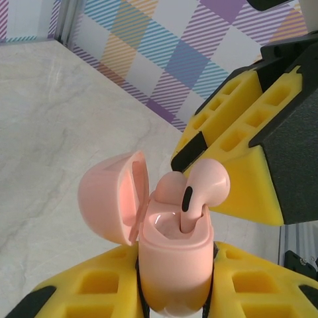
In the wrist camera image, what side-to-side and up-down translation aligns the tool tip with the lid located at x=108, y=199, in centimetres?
Left by 1.6 centimeters and up by 3.7 centimeters
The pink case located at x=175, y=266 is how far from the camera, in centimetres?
6.1 centimeters
